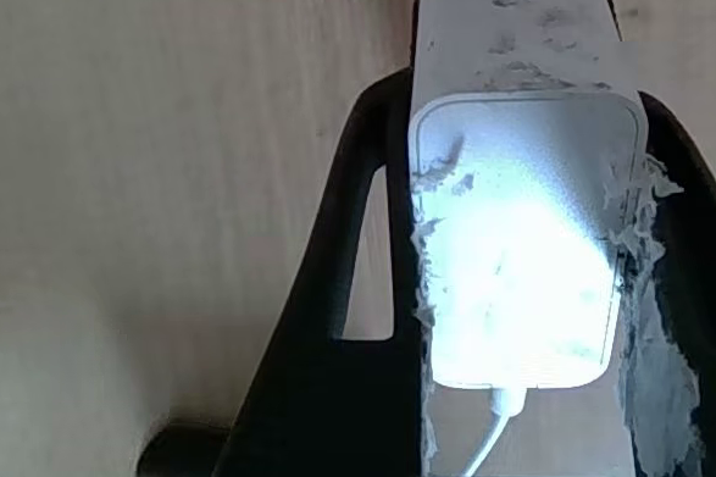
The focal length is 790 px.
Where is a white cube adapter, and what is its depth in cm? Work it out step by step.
Location: (526, 109)
Edge pixels: (410, 164), (639, 164)
Span in pixels = 639 - 410 = 229 px
True span ≈ 2.9 cm
Depth = focal length · true span / span in pixels = 790 · 2.9 / 229 = 10.0 cm
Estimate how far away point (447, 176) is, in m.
0.102
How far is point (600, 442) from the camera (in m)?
0.200
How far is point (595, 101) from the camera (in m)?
0.097
